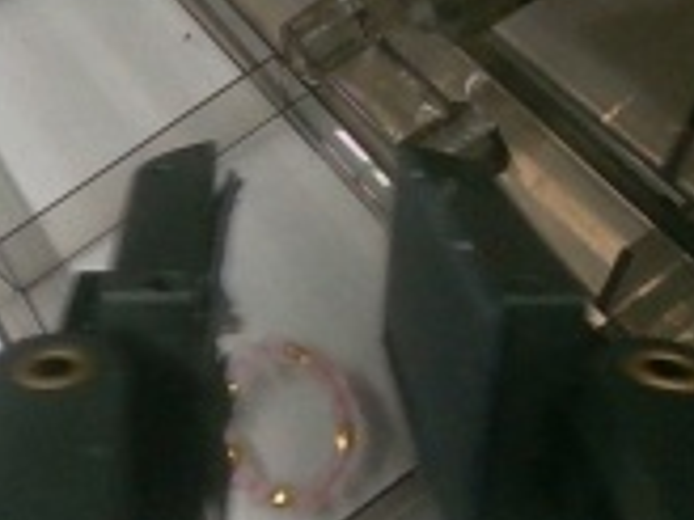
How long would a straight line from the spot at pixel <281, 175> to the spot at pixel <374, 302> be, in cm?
3.1 cm.
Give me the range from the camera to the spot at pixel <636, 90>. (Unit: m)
0.088 m.
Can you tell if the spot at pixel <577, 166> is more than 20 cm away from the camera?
No.
